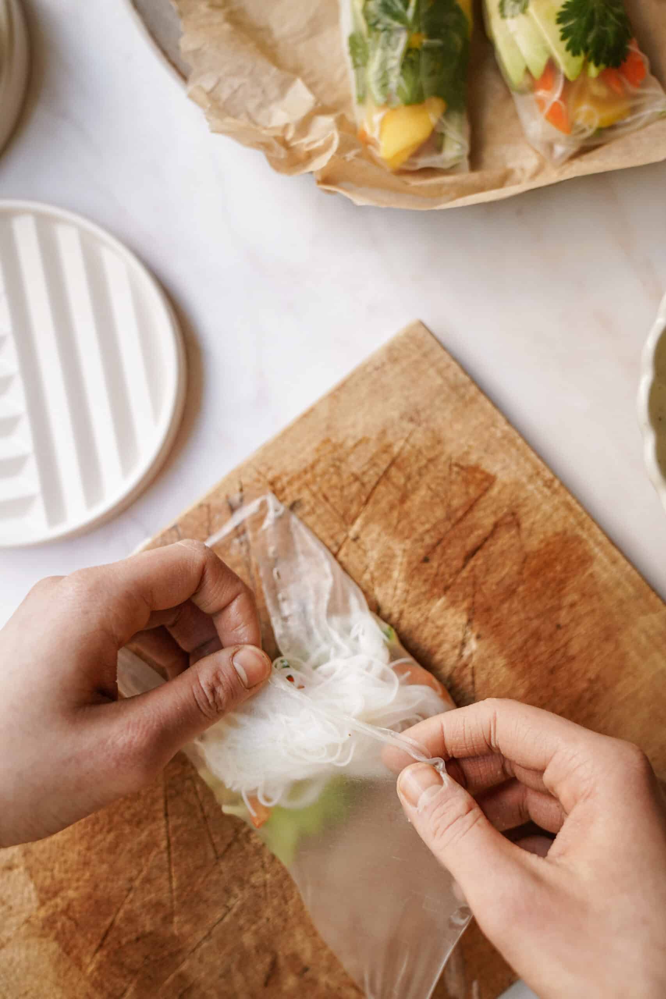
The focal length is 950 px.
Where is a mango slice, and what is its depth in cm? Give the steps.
Position in the image: (407, 130)
Endpoints: (381, 158), (437, 97)
Size in the image = sqrt((437 - 381)**2 + (158 - 97)**2) = 83 px
Physical size ~ 3.4 cm
Depth = focal length * physical size / size in the image = 950 * 3.4 / 83 = 38.9 cm
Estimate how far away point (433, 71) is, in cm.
39.2
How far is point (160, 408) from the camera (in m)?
0.427
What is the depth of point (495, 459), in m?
0.415
